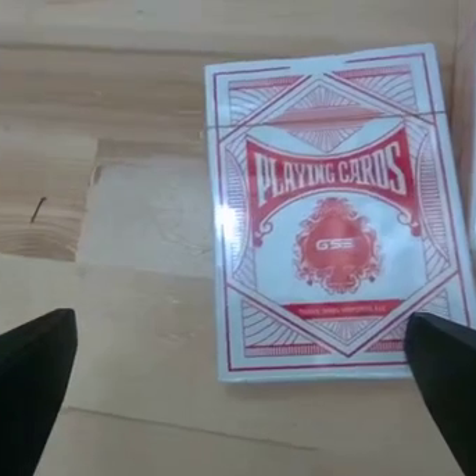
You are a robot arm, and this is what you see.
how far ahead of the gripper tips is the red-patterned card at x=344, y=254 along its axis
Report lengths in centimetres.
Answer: 1.5 cm.
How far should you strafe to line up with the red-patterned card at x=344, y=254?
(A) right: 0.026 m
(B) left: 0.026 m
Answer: A
